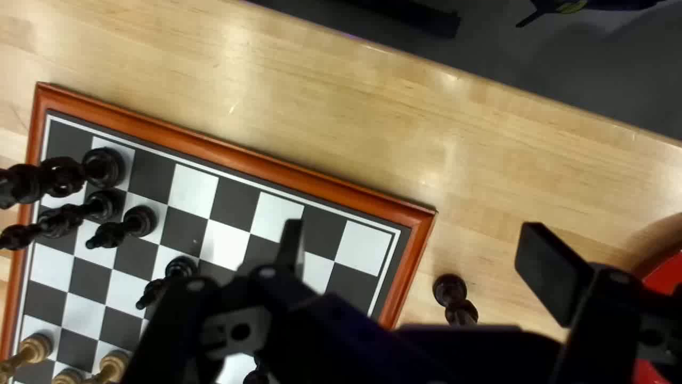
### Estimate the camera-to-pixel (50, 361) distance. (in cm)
39.4 cm

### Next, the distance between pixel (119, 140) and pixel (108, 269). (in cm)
12.4 cm

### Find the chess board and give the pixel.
(224, 246)

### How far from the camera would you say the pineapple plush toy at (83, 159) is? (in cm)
I can't find the pineapple plush toy in this picture.

